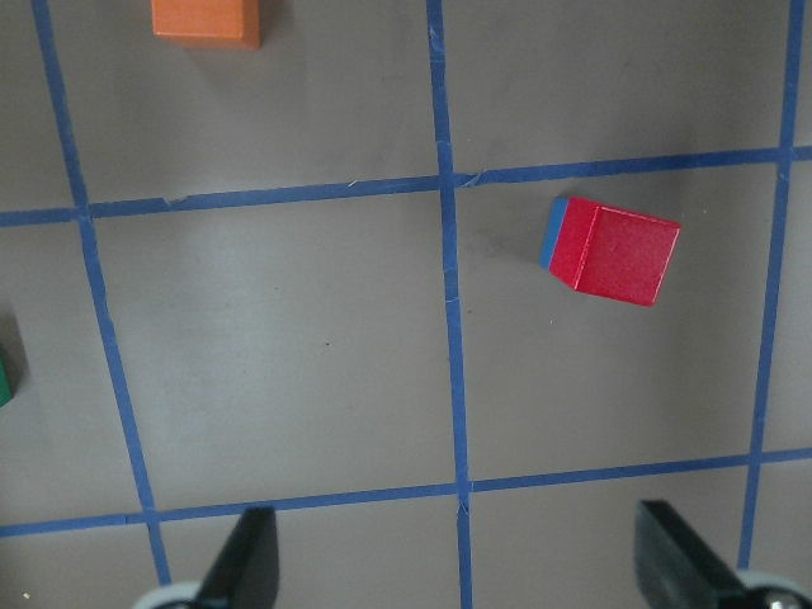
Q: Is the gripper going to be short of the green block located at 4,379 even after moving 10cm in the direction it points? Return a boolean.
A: True
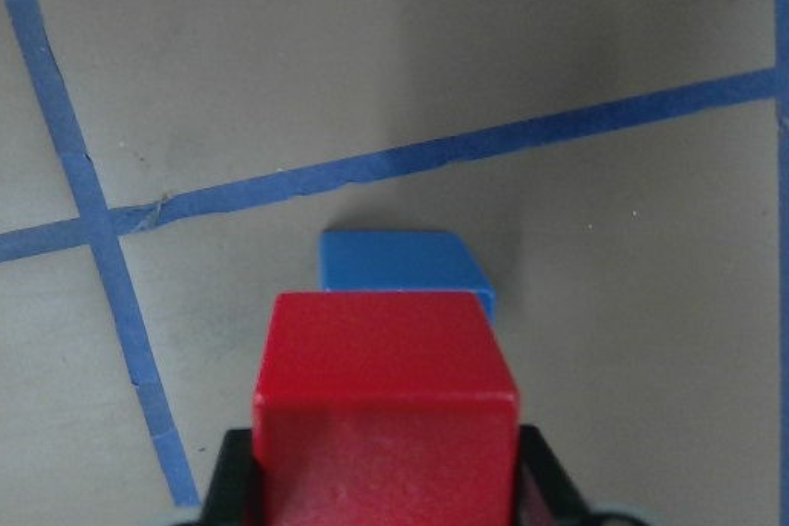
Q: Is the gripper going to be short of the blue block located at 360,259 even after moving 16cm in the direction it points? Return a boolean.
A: False
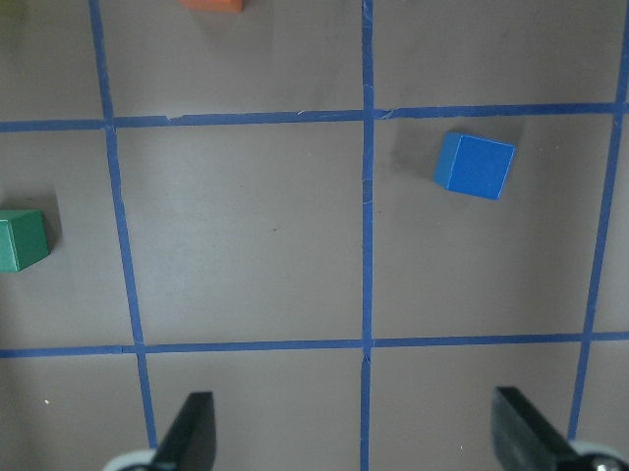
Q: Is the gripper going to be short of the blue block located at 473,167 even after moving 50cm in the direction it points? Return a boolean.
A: False
